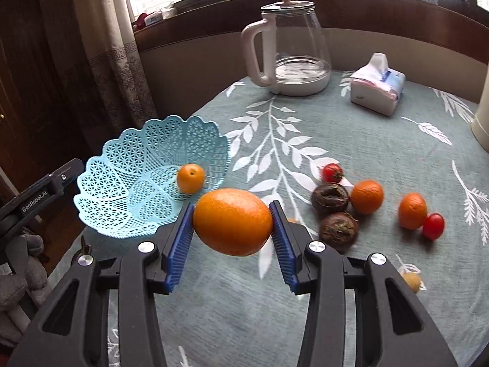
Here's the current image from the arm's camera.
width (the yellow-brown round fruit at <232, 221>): 0.041 m
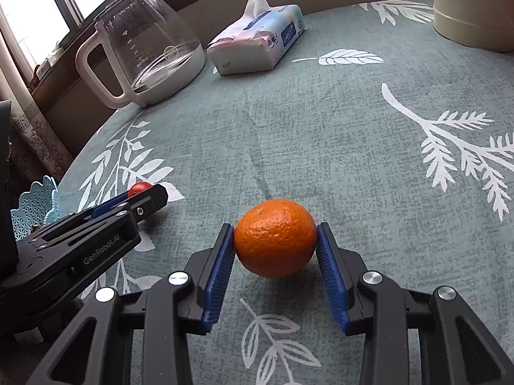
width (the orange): 0.039 m
